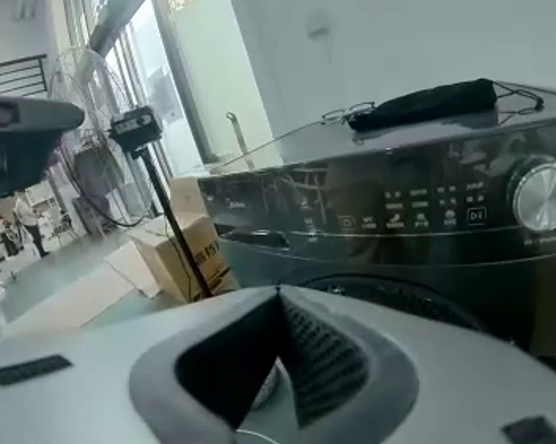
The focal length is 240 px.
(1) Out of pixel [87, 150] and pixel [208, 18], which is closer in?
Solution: pixel [208, 18]
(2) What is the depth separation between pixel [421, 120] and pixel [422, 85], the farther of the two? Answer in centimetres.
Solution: 40.5
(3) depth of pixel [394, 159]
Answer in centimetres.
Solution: 20.6
